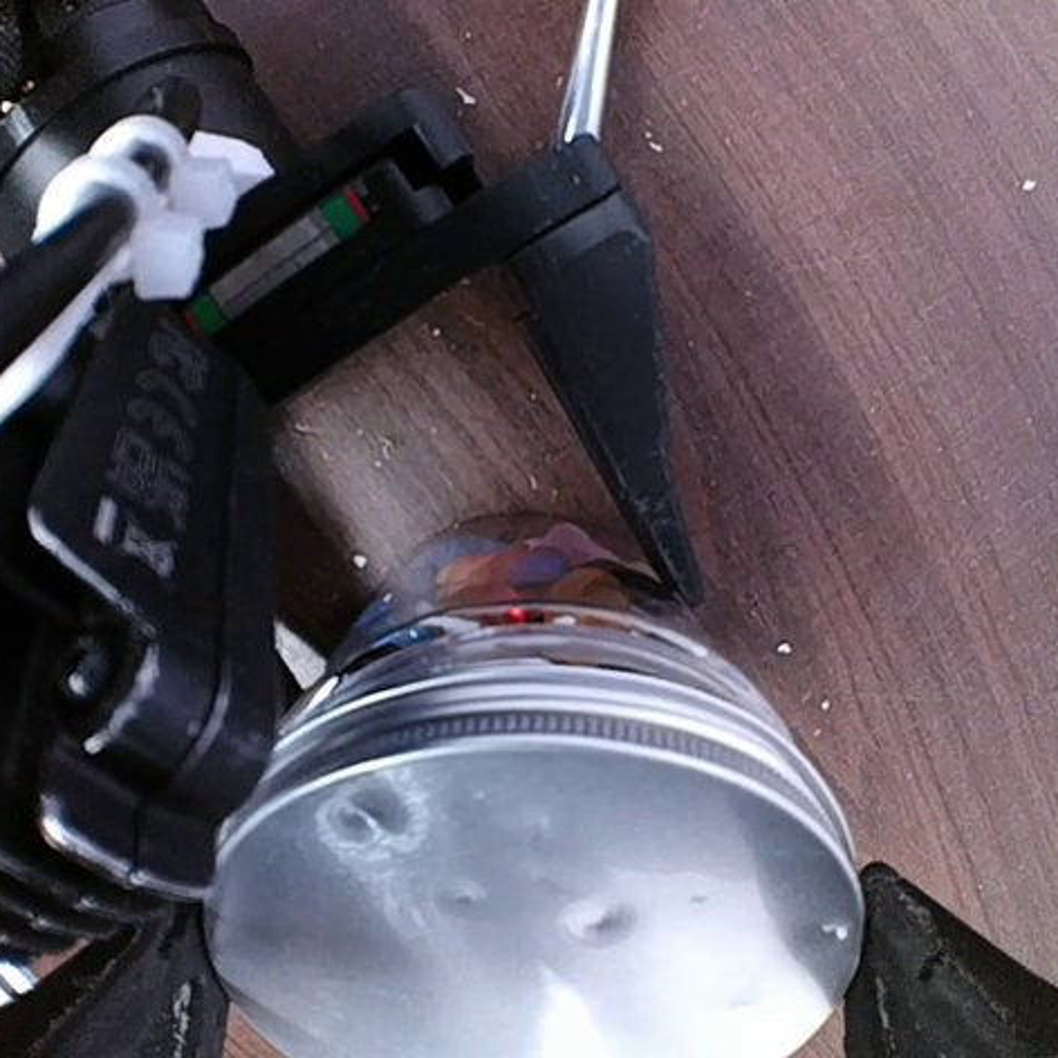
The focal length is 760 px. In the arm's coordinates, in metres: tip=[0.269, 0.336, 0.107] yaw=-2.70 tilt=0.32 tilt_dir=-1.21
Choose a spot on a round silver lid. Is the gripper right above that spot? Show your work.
Round silver lid: at (525, 884)
Spot straight below the gripper: (532, 922)
Gap right in the picture: about -0.002 m
Gap up in the picture: about 0.013 m
Picture right, in the arm's axes = (cos(yaw), sin(yaw)) = (cos(-2.70), sin(-2.70)) = (-0.904, -0.427)
Picture up, in the arm's axes = (-sin(yaw), cos(yaw)) = (0.427, -0.904)
Move = gap right * picture right + gap up * picture up = -0.002 * (-0.904, -0.427) + 0.013 * (0.427, -0.904) = (0.007, -0.011) m
Goal = tip + move = (0.269, 0.336) + (0.007, -0.011) = (0.276, 0.325) m
Distance to move = sqrt(0.007^2 + (-0.011)^2) = 0.013 m
Lined up (within 0.02 m)? 0.013 < 0.02, so yes
